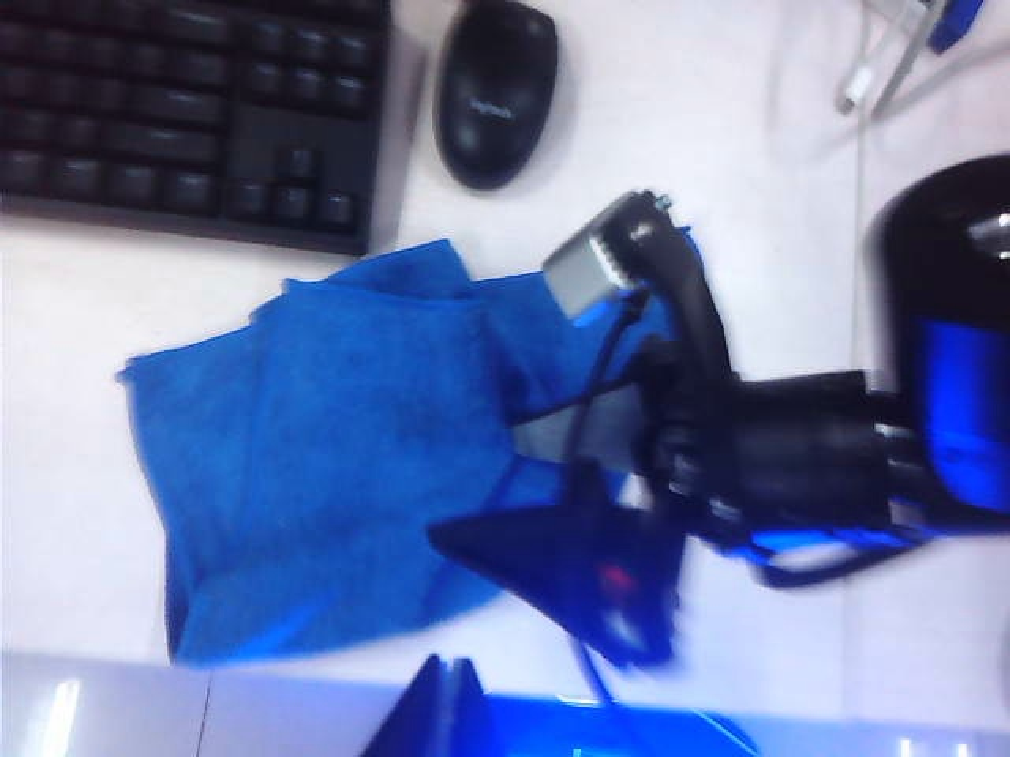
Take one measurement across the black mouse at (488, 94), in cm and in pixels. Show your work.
True span ≈ 6.0 cm
Edge pixels: (436, 87), (552, 103)
Span in the image = √((552 − 436)² + (103 − 87)²) = 117 px
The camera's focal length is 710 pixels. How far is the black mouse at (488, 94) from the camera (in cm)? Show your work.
Depth = focal length × true span ÷ span in the image = 710 × 6.0 ÷ 117 = 36.4 cm
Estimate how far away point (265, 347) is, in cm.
33.2
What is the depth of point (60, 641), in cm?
31.6
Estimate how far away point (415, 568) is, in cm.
32.4
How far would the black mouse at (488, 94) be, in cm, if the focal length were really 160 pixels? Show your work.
Depth = focal length × true span ÷ span in the image = 160 × 6.0 ÷ 117 = 8.2 cm
